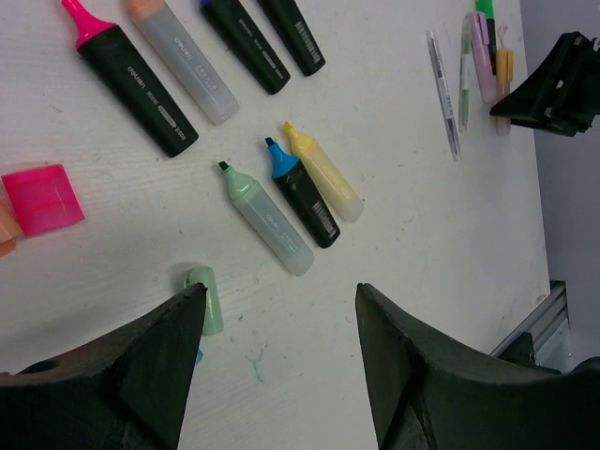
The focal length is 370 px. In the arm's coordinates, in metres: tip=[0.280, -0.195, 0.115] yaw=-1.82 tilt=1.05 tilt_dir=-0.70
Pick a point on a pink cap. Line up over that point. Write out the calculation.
Pink cap: at (42, 197)
Spot straight below the gripper: (195, 274)
Gap right in the image ≈ -0.079 m
Gap up in the image ≈ 0.040 m
Image right, in the arm's axes = (cos(yaw), sin(yaw)) = (cos(-1.82), sin(-1.82)) = (-0.247, -0.969)
Image up, in the arm's axes = (-sin(yaw), cos(yaw)) = (0.969, -0.247)
Move = gap right × image right + gap up × image up = -0.079 × (-0.247, -0.969) + 0.040 × (0.969, -0.247) = (0.058, 0.067) m
Goal = tip + move = (0.280, -0.195) + (0.058, 0.067) = (0.338, -0.128) m
Length of the move = √(0.058² + 0.067²) = 0.089 m
Lined up already (within 0.02 m)? 0.089 ≥ 0.02, so no
